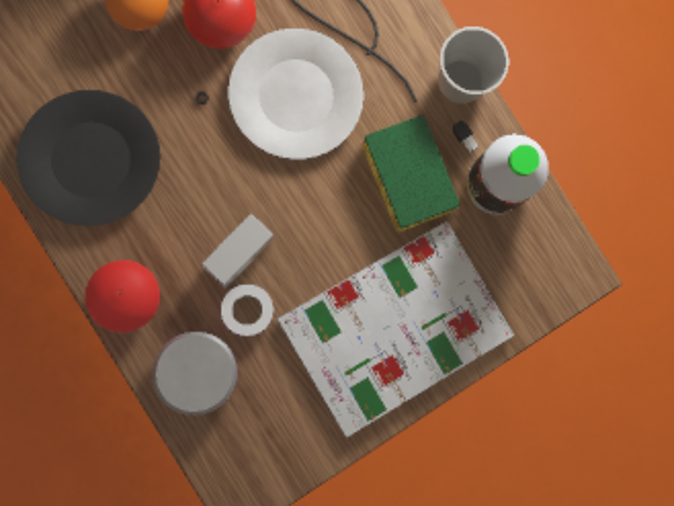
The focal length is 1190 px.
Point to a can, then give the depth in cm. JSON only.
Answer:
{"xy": [195, 373], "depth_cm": 123.6}

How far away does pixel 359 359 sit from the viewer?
1.27 meters

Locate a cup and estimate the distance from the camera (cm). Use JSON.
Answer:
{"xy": [472, 64], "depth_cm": 132.6}

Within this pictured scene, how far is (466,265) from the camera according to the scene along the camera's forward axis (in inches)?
50.74

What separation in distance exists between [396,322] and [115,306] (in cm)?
29.1

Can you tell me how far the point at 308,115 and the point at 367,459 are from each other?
2.795ft

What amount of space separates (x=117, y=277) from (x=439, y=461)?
37.00 inches

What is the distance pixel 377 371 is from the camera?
1.27 meters

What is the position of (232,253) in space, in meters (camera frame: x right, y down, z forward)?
(-0.107, 0.000, 1.245)

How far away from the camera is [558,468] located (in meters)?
2.01

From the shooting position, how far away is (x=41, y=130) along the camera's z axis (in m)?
1.28

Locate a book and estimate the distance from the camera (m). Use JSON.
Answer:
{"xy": [396, 328], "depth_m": 1.276}

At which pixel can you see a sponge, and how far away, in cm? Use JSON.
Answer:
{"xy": [410, 173], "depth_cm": 127.1}

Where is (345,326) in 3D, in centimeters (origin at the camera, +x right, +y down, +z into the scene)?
(0.9, 7.8, 127.3)

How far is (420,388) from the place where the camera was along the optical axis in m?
1.27

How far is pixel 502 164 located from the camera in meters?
1.19

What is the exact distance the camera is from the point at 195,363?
1.24 metres
